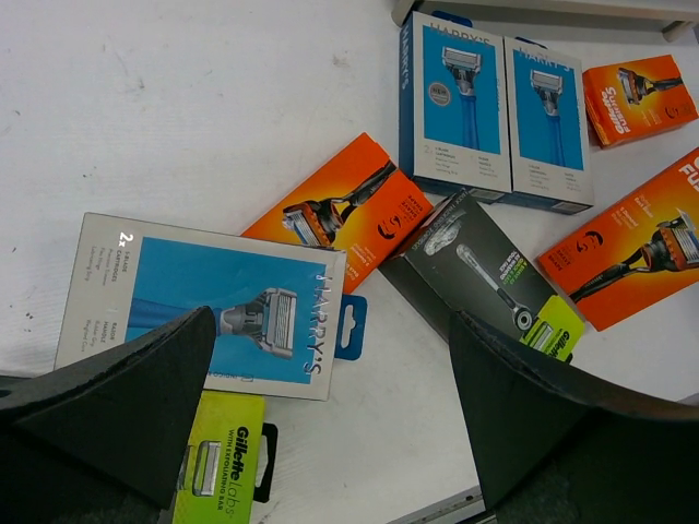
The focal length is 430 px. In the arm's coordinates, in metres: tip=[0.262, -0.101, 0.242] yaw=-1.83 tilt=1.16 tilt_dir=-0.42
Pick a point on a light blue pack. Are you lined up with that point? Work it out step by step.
Light blue pack: at (454, 142)
Going straight down, the gripper lands at: (262, 346)
Error right in the image ≈ 0.179 m
Error up in the image ≈ 0.206 m
Image right, in the arm's axes = (cos(yaw), sin(yaw)) = (cos(-1.83), sin(-1.83)) = (-0.256, -0.967)
Image up, in the arm's axes = (-sin(yaw), cos(yaw)) = (0.967, -0.256)
Move = error right * image right + error up * image up = 0.179 * (-0.256, -0.967) + 0.206 * (0.967, -0.256) = (0.153, -0.226) m
Goal = tip + move = (0.262, -0.101) + (0.153, -0.226) = (0.415, -0.327) m
Length of the move = sqrt(0.153^2 + (-0.226)^2) = 0.273 m
Lined up (within 0.02 m)? 0.273 >= 0.02, so no
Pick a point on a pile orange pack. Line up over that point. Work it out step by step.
Pile orange pack: at (631, 257)
Going straight down, the gripper lands at: (262, 346)
Error right in the image ≈ 0.359 m
Error up in the image ≈ 0.096 m
Image right, in the arm's axes = (cos(yaw), sin(yaw)) = (cos(-1.83), sin(-1.83)) = (-0.256, -0.967)
Image up, in the arm's axes = (-sin(yaw), cos(yaw)) = (0.967, -0.256)
Move = error right * image right + error up * image up = 0.359 * (-0.256, -0.967) + 0.096 * (0.967, -0.256) = (0.001, -0.372) m
Goal = tip + move = (0.262, -0.101) + (0.001, -0.372) = (0.263, -0.473) m
Length of the move = sqrt(0.001^2 + (-0.372)^2) = 0.372 m
Lined up to begin with (within 0.02 m)? 0.372 >= 0.02, so no
